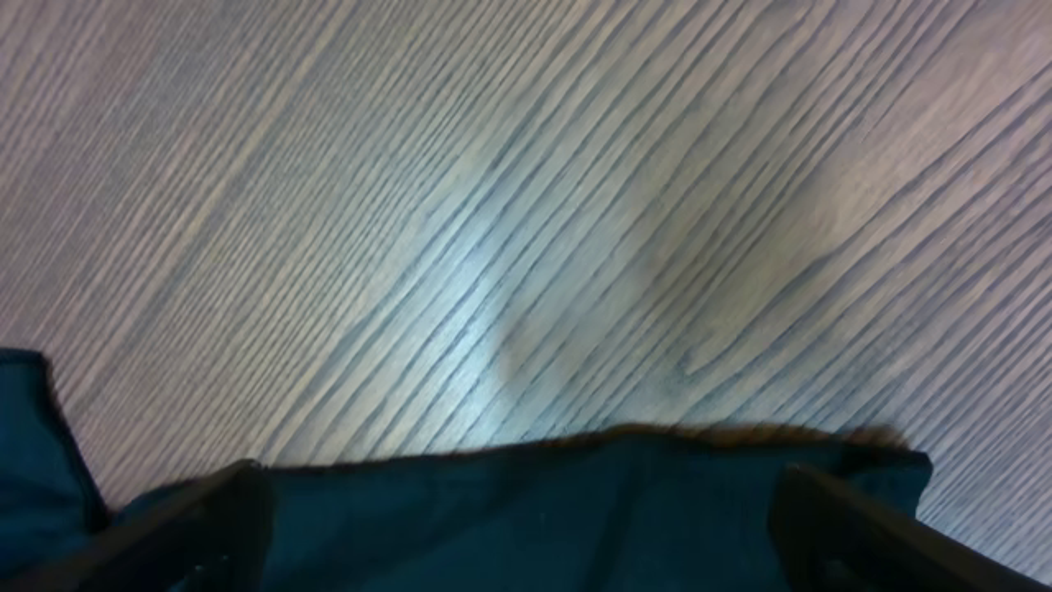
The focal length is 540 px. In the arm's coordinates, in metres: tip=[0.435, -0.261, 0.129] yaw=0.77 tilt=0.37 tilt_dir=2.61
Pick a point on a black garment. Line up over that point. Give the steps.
Black garment: pixel (618, 512)
Where the gripper would land: (555, 353)
Offset right in the image: about 0.028 m
Offset up in the image: about -0.067 m
Image right, in the arm's axes = (cos(yaw), sin(yaw)) = (cos(0.77), sin(0.77)) = (0.718, 0.696)
Image up, in the arm's axes = (-sin(yaw), cos(yaw)) = (-0.696, 0.718)
Move = offset right * image right + offset up * image up = 0.028 * (0.718, 0.696) + (-0.067) * (-0.696, 0.718) = (0.067, -0.029) m
New position = tip + move = (0.435, -0.261) + (0.067, -0.029) = (0.502, -0.290) m
Length of the move = sqrt(0.067^2 + (-0.029)^2) = 0.073 m
Lined up before the move (within 0.02 m)? 0.073 >= 0.02, so no
